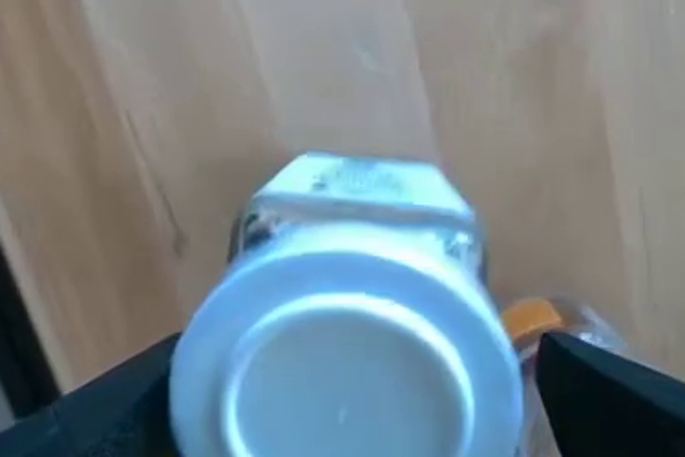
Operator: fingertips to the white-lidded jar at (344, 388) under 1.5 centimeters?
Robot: no
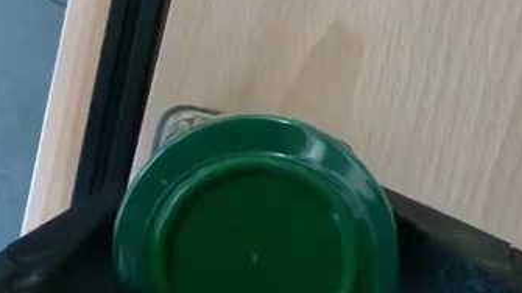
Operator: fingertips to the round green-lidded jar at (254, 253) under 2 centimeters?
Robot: no
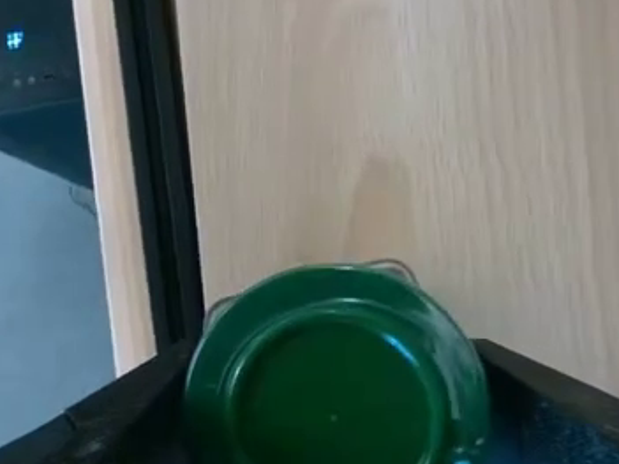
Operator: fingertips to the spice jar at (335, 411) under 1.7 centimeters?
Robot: no
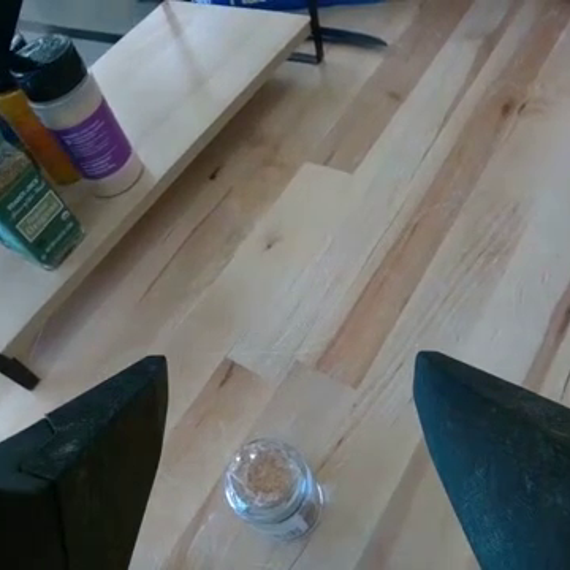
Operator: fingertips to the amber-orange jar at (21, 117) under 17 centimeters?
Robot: no
